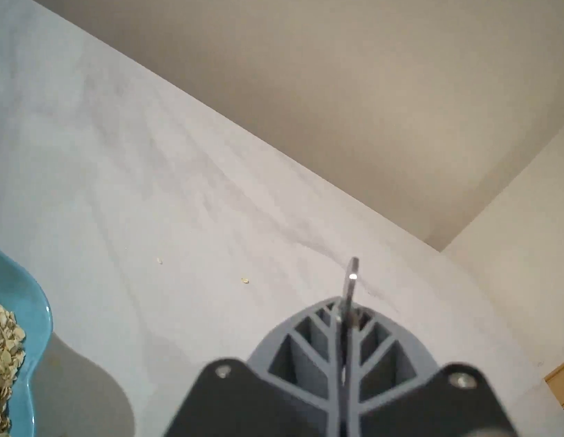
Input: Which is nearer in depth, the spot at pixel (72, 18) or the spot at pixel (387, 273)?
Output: The spot at pixel (387, 273)
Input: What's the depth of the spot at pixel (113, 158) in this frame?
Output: 40.6 centimetres
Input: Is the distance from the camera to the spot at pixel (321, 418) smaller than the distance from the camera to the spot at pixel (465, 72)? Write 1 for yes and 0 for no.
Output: 1
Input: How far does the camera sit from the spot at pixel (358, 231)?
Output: 70.4 centimetres
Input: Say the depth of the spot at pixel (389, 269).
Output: 64.4 centimetres
